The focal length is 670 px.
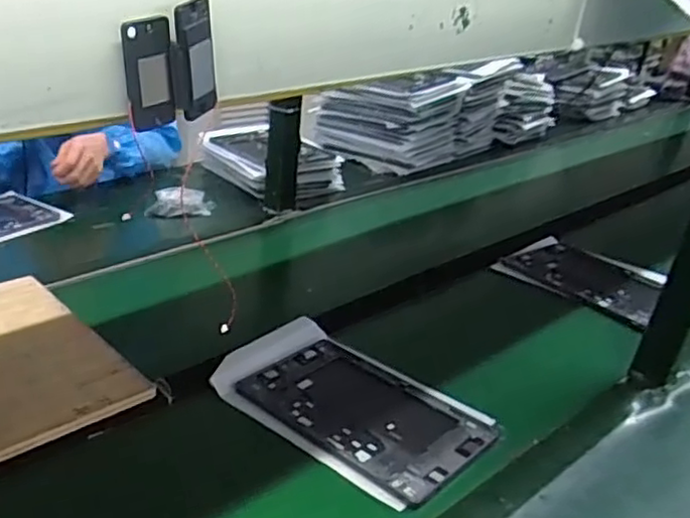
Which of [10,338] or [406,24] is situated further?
[10,338]

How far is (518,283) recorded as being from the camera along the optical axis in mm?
1143

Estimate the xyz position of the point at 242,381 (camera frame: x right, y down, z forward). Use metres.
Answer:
(-0.126, 0.148, 0.788)

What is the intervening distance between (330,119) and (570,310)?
754mm

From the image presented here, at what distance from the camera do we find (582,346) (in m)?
0.999

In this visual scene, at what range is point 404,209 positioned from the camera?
58.27 inches

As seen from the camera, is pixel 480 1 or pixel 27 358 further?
pixel 27 358

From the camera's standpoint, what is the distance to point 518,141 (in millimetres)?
1798

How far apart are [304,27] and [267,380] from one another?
56.2 centimetres

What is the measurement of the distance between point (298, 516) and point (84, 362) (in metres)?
0.306

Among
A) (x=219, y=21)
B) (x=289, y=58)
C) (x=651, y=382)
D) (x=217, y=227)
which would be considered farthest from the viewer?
(x=217, y=227)

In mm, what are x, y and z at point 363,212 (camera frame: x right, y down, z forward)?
(26, -92, 1420)

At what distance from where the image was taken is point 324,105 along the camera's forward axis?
159.4cm

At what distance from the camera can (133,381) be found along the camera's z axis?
2.387 feet

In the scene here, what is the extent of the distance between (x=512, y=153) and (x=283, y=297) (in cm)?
77.8

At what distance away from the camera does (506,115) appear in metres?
1.728

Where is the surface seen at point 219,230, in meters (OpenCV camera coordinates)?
(-0.242, -0.053, 1.247)

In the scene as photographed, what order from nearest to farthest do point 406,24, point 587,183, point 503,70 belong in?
point 406,24 < point 503,70 < point 587,183

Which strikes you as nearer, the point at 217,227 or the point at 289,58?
the point at 289,58

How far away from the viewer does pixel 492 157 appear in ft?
5.812

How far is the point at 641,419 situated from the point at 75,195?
109.2 cm

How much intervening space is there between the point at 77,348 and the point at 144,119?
23.13 inches

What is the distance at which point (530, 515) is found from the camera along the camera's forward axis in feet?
2.125
